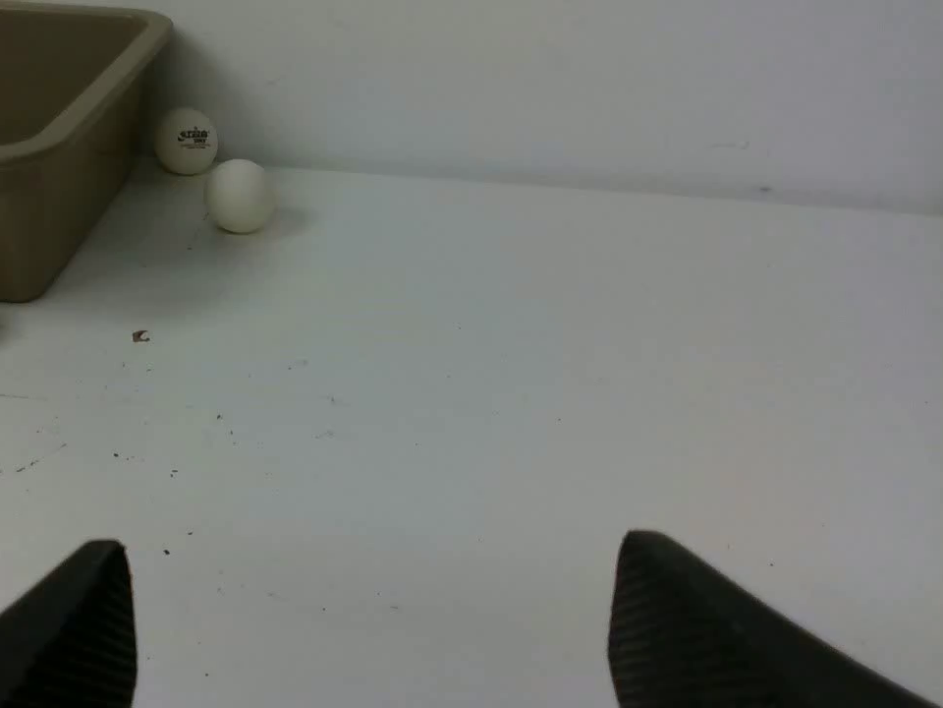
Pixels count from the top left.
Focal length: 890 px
[INFO] width across the logo ball at (x=186, y=140): 39 millimeters
